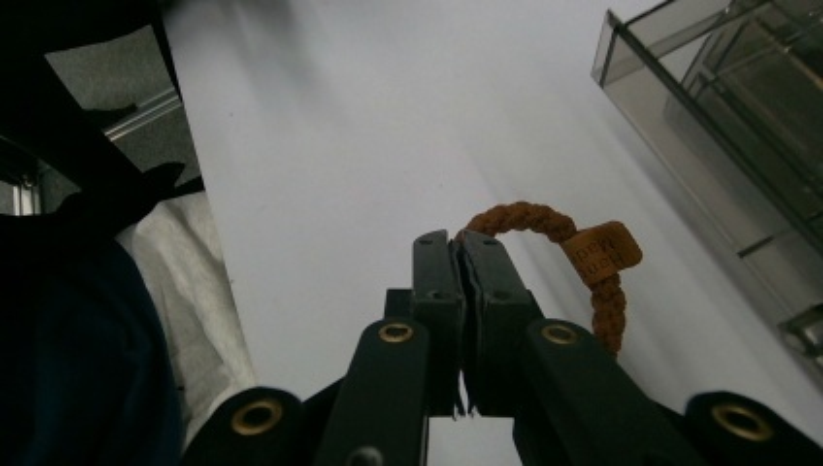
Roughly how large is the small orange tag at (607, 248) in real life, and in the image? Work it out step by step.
Real span ≈ 1.4 cm
Opposite edges: (575, 266), (631, 235)
Apparent span = √((631 − 575)² + (266 − 235)²) = 64 px
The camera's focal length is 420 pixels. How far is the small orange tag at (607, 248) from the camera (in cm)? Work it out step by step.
Distance from the camera = focal length × real span / apparent span = 420 × 1.4 / 64 = 9.2 cm
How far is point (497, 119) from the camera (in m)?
0.239
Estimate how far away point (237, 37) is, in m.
0.311
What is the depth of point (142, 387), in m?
0.309
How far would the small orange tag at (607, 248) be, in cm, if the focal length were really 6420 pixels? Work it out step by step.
Distance from the camera = focal length × real span / apparent span = 6420 × 1.4 / 64 = 140.4 cm
